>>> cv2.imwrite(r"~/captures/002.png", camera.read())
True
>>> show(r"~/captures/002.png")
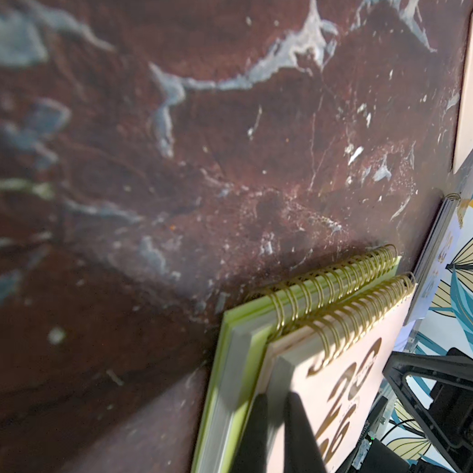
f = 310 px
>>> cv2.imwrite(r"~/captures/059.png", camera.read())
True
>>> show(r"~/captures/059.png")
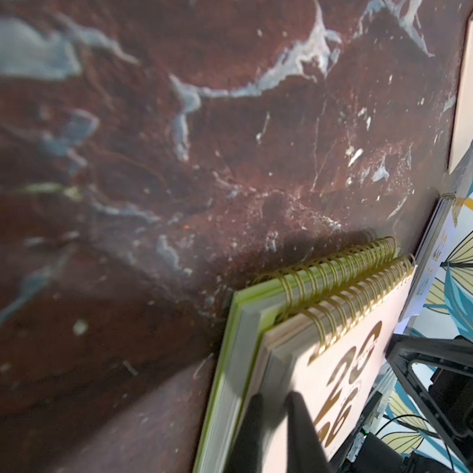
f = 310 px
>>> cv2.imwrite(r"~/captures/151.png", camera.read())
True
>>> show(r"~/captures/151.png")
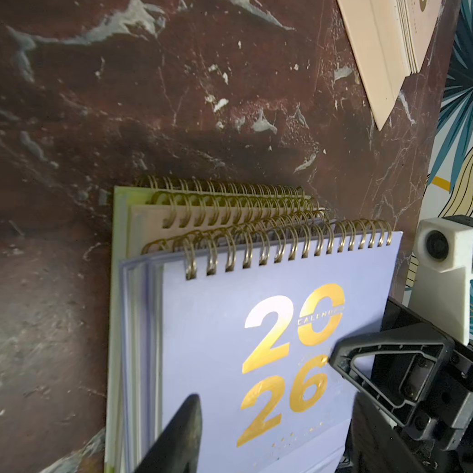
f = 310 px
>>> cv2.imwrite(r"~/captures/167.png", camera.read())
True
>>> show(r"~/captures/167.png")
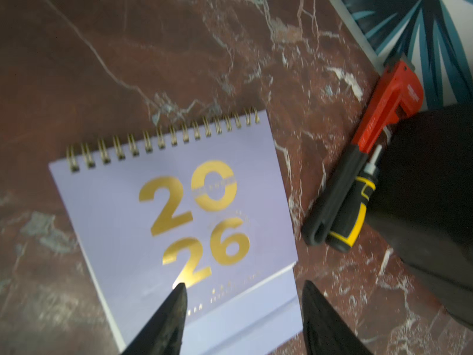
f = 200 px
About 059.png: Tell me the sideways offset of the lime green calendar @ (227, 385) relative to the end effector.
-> left 1.6 centimeters
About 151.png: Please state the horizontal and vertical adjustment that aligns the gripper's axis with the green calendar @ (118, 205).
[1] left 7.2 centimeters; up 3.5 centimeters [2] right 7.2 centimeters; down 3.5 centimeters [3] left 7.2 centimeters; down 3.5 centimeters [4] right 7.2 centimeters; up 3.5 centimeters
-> 1
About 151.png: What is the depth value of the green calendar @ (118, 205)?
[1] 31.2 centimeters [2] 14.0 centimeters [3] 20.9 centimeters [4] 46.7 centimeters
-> 2
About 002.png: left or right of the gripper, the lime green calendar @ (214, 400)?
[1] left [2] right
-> 1
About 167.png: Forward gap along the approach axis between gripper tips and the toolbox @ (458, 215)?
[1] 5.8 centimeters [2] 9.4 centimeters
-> 1
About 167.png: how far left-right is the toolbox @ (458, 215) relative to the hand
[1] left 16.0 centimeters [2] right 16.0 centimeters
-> 2
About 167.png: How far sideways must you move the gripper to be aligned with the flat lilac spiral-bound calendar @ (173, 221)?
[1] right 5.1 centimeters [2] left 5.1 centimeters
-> 2
